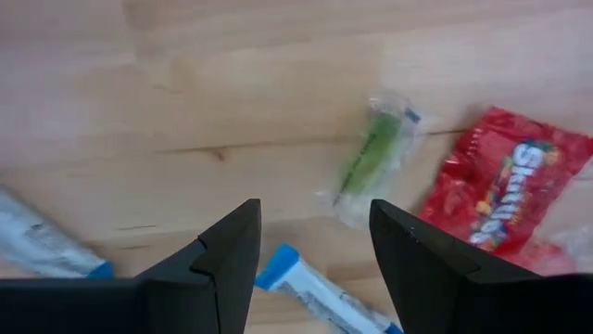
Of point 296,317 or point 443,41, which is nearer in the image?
point 443,41

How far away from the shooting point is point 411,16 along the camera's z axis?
13.4 cm

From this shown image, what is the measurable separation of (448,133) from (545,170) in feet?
0.16

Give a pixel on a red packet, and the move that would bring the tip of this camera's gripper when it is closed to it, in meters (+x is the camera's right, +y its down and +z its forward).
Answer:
(505, 186), offset (0.093, -0.008, 0.039)

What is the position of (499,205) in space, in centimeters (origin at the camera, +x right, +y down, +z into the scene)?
(10.4, 2.0, 15.1)

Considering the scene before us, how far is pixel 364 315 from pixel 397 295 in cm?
9.0

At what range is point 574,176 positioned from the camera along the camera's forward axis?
14.8 centimetres

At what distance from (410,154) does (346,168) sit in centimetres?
3.3

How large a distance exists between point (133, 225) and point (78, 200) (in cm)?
3.2

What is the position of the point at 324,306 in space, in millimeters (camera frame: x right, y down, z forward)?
(16, 77, 165)

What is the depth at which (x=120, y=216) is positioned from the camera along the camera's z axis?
6.52 inches

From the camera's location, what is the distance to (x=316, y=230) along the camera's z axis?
0.545 ft

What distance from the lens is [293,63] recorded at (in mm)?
141

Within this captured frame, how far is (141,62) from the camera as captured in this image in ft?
0.47

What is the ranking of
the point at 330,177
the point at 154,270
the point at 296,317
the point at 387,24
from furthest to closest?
the point at 296,317 > the point at 330,177 > the point at 387,24 > the point at 154,270

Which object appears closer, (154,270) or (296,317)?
(154,270)

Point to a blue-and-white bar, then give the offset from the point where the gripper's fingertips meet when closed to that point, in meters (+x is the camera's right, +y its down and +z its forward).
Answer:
(310, 289), offset (-0.002, 0.047, 0.051)

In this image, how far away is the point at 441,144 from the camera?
0.15 metres

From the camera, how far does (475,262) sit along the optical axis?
63mm
